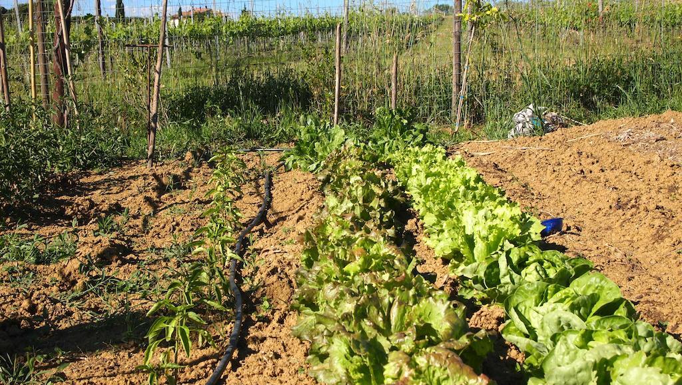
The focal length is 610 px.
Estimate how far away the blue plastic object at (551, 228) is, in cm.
456.6
